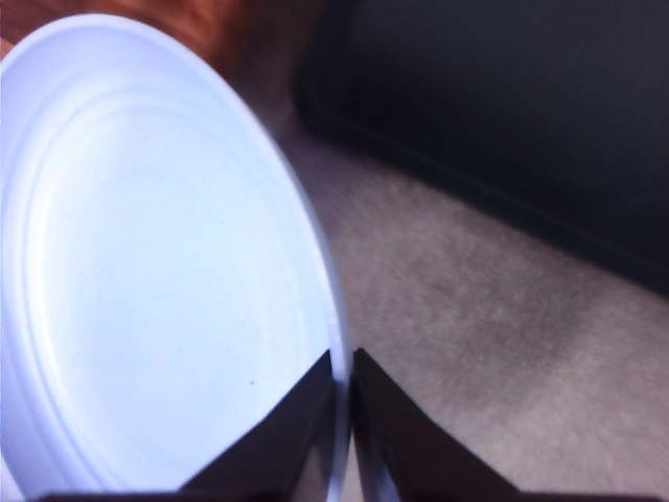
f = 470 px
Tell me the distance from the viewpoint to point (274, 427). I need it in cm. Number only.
8.1

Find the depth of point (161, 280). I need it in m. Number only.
0.165

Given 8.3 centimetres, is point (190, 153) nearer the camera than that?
No.

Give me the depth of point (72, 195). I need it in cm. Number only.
18.5

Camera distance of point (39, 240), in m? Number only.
0.197

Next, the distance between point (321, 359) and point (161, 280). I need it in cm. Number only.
8.1

